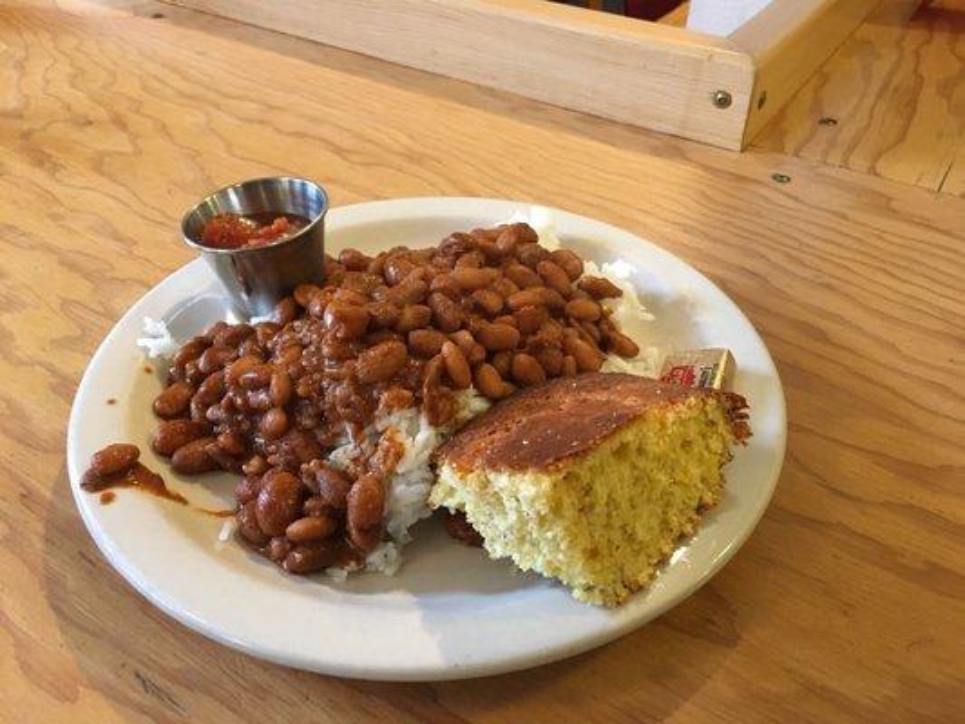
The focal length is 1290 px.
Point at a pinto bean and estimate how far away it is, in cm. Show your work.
Pixel: (277, 502)
Edges: (270, 534), (285, 473)
Apparent span = sqrt((285 - 270)^2 + (534 - 473)^2) = 63 px
Actual span ≈ 2.1 cm
Depth = focal length * actual span / apparent span = 1290 * 2.1 / 63 = 43.0 cm
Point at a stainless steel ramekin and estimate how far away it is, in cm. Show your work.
Pixel: (267, 261)
Edges: (230, 297), (303, 180)
Apparent span = sqrt((303 - 230)^2 + (297 - 180)^2) = 138 px
Actual span ≈ 5.3 cm
Depth = focal length * actual span / apparent span = 1290 * 5.3 / 138 = 49.5 cm
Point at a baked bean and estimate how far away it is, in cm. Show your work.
Pixel: (364, 511)
Edges: (361, 549), (370, 476)
Apparent span = sqrt((370 - 361)^2 + (549 - 476)^2) = 74 px
Actual span ≈ 2.4 cm
Depth = focal length * actual span / apparent span = 1290 * 2.4 / 74 = 41.8 cm
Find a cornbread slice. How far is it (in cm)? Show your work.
Pixel: (592, 475)
Edges: (433, 504), (748, 435)
Apparent span = sqrt((748 - 433)^2 + (504 - 435)^2) = 322 px
Actual span ≈ 9.9 cm
Depth = focal length * actual span / apparent span = 1290 * 9.9 / 322 = 39.7 cm
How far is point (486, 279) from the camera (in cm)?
48.2
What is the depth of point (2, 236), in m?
0.612
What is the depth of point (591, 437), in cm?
38.8
